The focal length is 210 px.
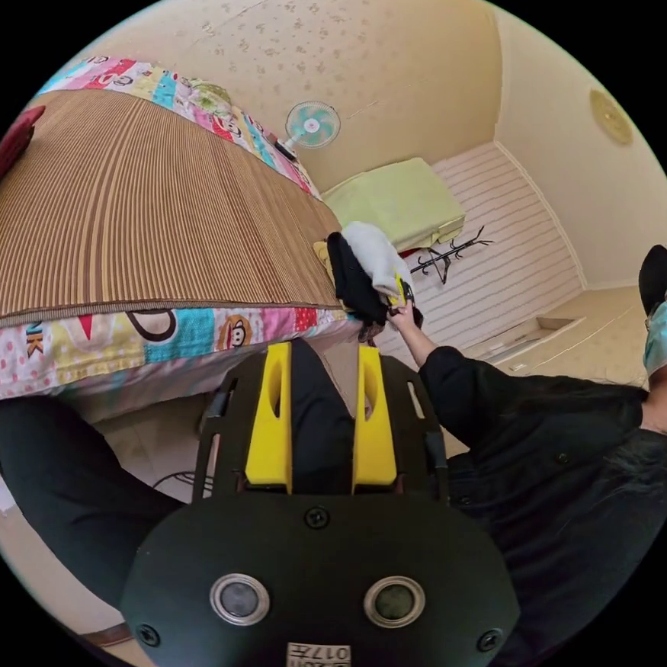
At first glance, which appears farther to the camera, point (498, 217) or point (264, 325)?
point (498, 217)

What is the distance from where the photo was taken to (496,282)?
2283 mm

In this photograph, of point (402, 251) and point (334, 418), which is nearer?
point (334, 418)

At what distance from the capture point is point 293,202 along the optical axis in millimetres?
908

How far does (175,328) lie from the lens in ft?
0.81

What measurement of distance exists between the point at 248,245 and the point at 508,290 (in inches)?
120.53

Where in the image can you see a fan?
(313, 124)

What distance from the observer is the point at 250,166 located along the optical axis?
0.70 m

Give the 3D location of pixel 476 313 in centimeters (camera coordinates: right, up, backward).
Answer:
(182.6, 28.1, -241.4)

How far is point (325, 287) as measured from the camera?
754mm

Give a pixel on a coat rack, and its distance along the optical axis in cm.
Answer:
(446,256), 229.7 cm

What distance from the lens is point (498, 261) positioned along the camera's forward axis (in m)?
2.25

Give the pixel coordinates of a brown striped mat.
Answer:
(133, 206)

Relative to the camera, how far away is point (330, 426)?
1.346 feet

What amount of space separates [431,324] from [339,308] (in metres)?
2.21

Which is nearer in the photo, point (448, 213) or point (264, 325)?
point (264, 325)

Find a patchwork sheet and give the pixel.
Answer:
(186, 335)

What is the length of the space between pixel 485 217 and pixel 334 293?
113.32 inches

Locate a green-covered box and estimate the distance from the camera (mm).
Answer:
(393,198), 2190 mm

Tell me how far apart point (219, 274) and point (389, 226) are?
2319 mm

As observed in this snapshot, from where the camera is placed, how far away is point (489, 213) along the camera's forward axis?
2217mm

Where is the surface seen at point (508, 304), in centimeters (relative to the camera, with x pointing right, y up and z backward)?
(227.2, 41.7, -224.5)
